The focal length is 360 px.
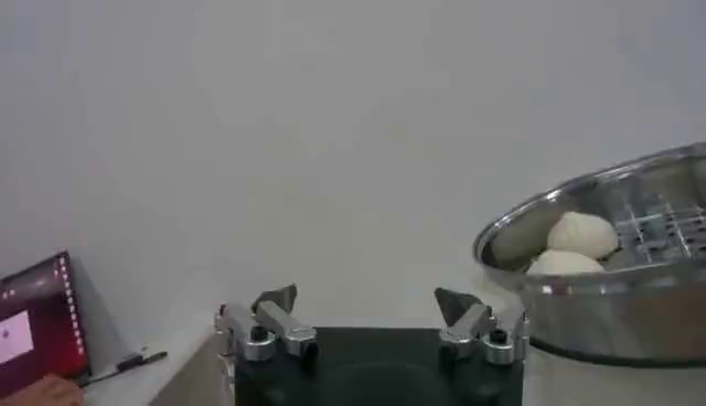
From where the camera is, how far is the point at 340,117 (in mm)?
638

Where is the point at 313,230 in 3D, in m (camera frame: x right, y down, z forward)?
(-0.068, 0.049, 0.674)

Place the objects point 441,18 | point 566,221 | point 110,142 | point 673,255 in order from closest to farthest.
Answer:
1. point 673,255
2. point 566,221
3. point 441,18
4. point 110,142

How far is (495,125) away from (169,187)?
60.4 centimetres

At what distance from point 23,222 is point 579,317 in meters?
0.949

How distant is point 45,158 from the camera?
0.703 m

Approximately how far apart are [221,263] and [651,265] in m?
0.649

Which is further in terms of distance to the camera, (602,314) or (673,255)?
(673,255)

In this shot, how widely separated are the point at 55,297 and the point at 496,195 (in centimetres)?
86.5

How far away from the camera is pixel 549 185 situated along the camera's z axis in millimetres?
629

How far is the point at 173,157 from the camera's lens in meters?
0.675

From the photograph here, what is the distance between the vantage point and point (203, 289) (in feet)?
2.334

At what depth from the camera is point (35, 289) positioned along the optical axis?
0.724 metres

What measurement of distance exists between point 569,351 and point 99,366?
0.826 metres

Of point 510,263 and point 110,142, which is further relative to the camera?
point 110,142

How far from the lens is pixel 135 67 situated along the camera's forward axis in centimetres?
65.7

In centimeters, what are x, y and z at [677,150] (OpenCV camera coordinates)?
(36.6, -5.9, 40.4)

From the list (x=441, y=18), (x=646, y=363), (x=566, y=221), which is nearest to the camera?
(x=646, y=363)

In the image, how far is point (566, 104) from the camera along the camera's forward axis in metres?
0.608

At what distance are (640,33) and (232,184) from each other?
0.734 metres

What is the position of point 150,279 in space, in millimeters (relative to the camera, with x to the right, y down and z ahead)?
(-397, 151, 719)

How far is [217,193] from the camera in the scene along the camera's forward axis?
678 mm

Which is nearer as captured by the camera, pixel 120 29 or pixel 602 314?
pixel 602 314
